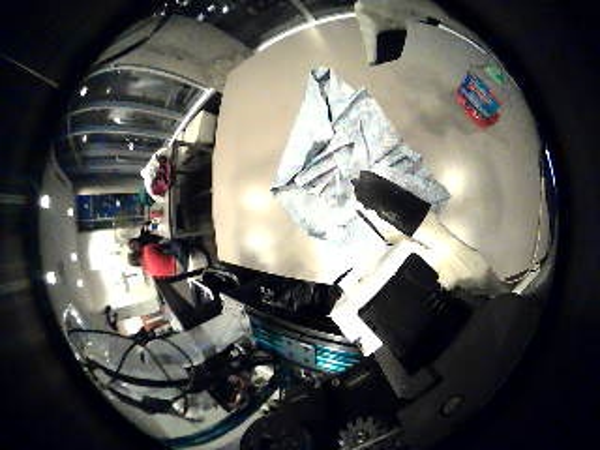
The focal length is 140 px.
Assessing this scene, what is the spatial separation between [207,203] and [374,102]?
2.000 m

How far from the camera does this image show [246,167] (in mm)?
406

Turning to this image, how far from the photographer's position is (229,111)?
456 millimetres

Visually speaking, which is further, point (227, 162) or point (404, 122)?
point (227, 162)

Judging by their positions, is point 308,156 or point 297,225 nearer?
point 308,156

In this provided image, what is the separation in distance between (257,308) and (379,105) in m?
0.584

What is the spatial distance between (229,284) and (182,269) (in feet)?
4.132

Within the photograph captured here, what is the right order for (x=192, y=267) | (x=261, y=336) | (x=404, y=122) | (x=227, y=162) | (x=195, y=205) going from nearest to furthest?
(x=404, y=122)
(x=261, y=336)
(x=227, y=162)
(x=192, y=267)
(x=195, y=205)

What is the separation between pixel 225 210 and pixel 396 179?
495mm

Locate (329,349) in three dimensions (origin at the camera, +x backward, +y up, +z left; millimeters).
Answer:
(-263, -307, -71)

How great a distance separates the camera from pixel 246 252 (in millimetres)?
422

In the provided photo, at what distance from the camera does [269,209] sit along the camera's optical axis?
367mm

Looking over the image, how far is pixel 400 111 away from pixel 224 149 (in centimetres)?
56.8

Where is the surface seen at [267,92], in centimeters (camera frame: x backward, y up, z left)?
(-35.9, 42.8, 10.6)

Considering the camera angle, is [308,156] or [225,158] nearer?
[308,156]

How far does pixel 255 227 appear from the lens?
39.5cm

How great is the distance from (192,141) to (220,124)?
4.678 feet

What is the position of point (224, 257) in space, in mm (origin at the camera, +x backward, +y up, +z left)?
(-490, -136, 284)

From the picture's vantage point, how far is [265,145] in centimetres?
36.7

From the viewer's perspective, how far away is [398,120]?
206 mm

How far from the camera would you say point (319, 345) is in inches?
10.54

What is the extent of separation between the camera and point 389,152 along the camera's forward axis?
19.2 cm

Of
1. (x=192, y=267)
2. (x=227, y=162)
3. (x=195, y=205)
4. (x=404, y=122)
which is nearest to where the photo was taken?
(x=404, y=122)
